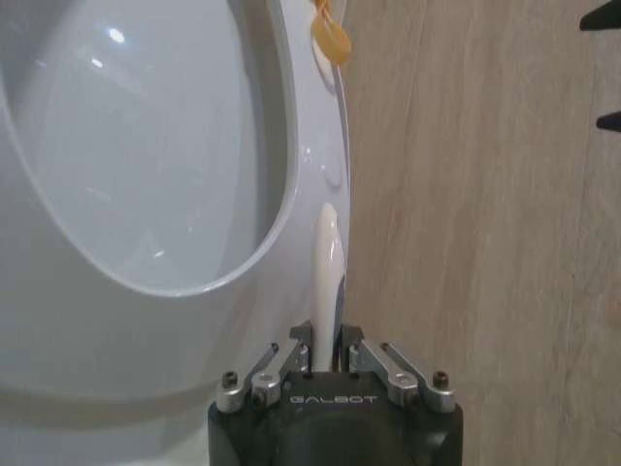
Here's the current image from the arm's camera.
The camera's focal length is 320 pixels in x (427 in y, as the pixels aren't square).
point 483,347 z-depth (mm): 520
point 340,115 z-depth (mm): 371
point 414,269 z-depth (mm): 625
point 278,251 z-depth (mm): 272
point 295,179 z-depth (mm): 292
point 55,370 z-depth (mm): 180
